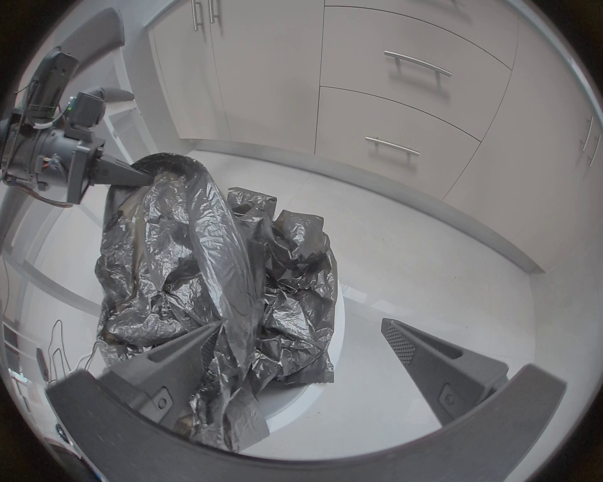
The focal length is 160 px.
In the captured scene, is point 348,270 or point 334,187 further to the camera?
point 334,187

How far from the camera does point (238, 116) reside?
0.489 m

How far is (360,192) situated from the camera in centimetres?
58.3

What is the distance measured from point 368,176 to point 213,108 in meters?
0.665

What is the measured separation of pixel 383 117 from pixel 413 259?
40.9 centimetres

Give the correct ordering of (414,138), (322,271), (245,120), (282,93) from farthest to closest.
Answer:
1. (245,120)
2. (282,93)
3. (414,138)
4. (322,271)

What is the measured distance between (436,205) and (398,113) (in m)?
0.367

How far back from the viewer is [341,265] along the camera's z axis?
421mm

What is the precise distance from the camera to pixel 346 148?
450 millimetres

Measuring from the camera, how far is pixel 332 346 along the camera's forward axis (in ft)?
0.370

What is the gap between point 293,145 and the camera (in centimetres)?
51.6

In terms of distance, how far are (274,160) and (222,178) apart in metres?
0.241

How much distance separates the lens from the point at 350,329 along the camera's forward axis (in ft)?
1.099

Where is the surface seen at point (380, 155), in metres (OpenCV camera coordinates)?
(0.233, -0.252, 0.417)

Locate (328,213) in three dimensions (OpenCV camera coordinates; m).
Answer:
(0.090, -0.088, 0.518)

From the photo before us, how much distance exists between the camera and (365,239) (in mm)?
466

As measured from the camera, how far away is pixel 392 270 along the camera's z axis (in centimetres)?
41.1

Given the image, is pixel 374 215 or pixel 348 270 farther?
pixel 374 215

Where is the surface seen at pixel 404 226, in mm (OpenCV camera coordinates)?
(351, -49, 497)

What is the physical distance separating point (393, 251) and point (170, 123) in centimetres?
116.7

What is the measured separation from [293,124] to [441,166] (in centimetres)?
46.2

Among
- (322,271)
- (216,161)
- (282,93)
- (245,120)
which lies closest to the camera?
(322,271)

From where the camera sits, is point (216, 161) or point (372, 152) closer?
point (372, 152)
